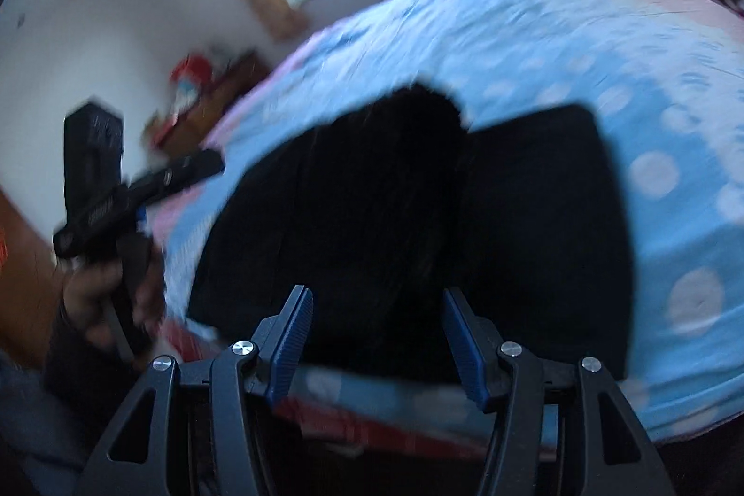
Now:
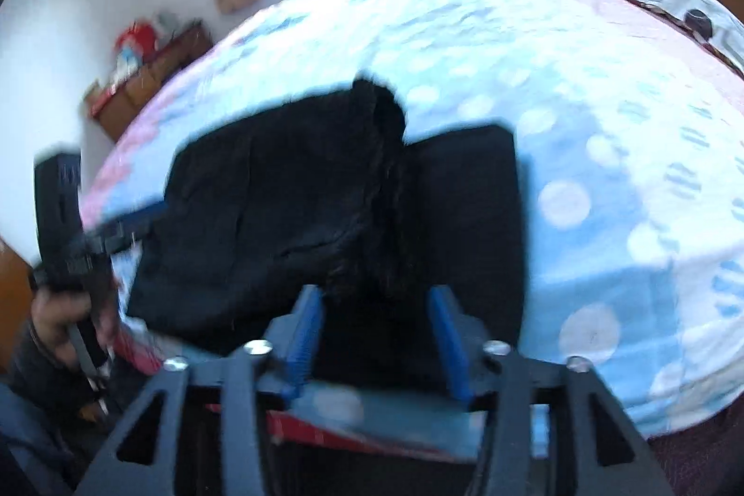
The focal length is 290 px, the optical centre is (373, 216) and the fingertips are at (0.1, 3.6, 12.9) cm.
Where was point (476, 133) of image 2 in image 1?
[560, 114]
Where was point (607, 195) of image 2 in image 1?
[690, 162]
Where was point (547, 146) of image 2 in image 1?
[629, 123]
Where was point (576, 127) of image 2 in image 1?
[649, 102]
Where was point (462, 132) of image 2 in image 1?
[547, 114]
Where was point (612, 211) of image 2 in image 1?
[698, 176]
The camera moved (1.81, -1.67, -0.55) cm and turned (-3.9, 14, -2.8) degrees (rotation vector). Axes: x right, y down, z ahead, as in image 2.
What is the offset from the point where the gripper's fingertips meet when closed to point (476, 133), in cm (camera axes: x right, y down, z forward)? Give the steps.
In image 1: (560, 114)
Lens distortion: too large to triangulate
Depth by eye ≈ 18.1 cm
Right of the camera ≈ 6.9 cm
Down from the camera ≈ -5.7 cm
From the fingertips = (right, down, depth) - fingertips = (6.9, -5.7, 18.1) - (0.1, 3.6, 12.9) = (6.8, -9.3, 5.2) cm
Between the fingers? no
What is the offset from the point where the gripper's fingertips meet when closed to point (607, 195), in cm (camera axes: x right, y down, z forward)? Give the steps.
In image 1: (690, 162)
Lens distortion: too large to triangulate
Depth by eye ≈ 12.4 cm
Right of the camera ≈ 13.2 cm
Down from the camera ≈ -1.2 cm
From the fingertips = (right, down, depth) - fingertips = (13.2, -1.2, 12.4) - (0.1, 3.6, 12.9) = (13.1, -4.8, -0.5) cm
Between the fingers? no
